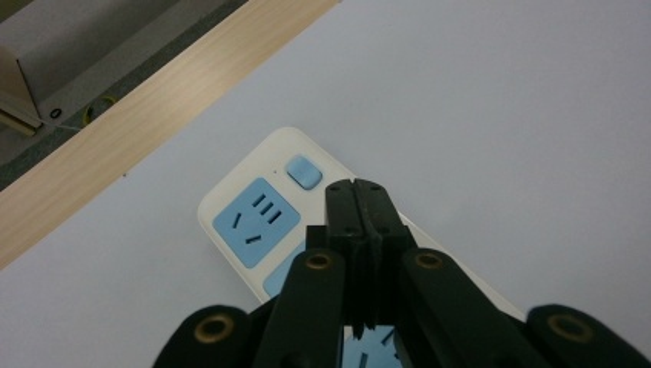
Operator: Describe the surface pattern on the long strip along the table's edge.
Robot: Light wood grain
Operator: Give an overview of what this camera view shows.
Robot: A black gripper reaches in from the bottom of the view over a white power strip with blue sockets, which lies on a pale flat surface. A light wood-coloured edge runs diagonally across the upper left, with a grey area beyond it.
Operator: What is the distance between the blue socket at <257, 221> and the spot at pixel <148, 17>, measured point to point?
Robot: About 155.5 cm
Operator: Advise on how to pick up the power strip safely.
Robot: Grip it across its narrow white sides and keep the gripper tips out of the socket slots.
